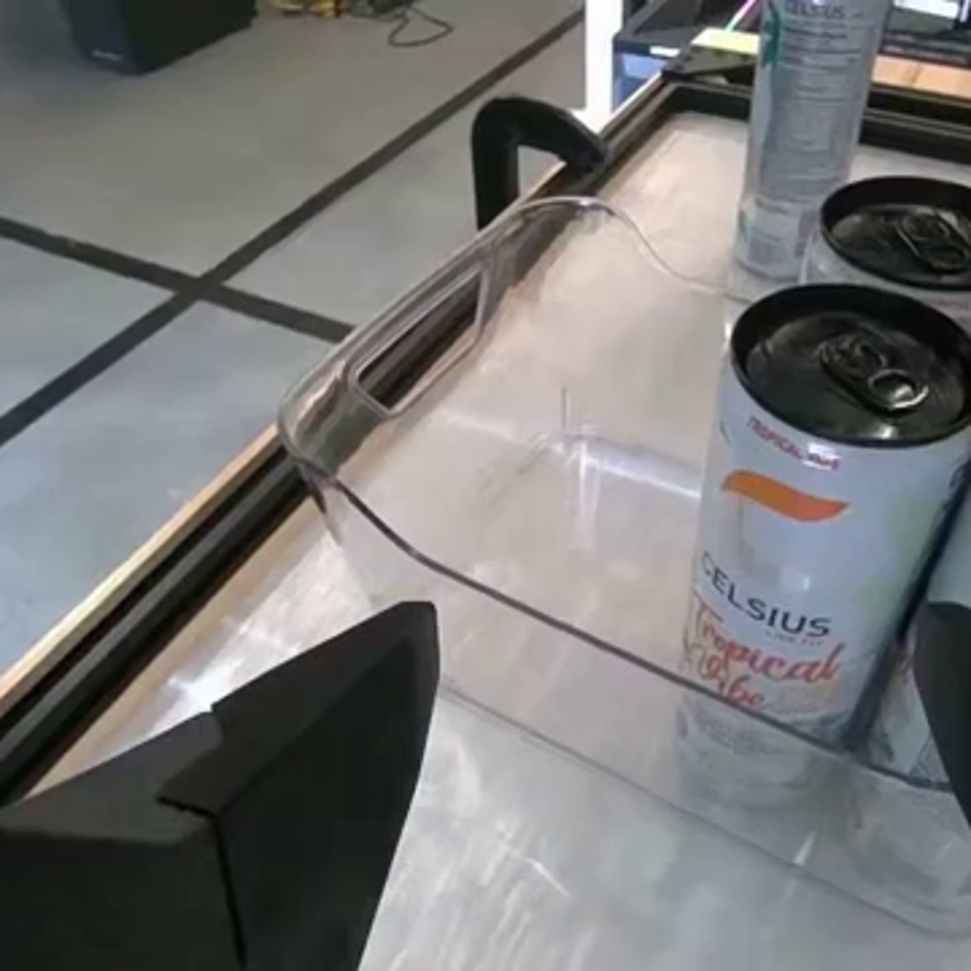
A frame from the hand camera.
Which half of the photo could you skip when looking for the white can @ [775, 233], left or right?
left
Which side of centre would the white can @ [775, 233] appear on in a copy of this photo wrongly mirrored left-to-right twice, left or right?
right
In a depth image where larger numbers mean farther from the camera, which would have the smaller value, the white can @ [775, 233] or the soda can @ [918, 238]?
the soda can
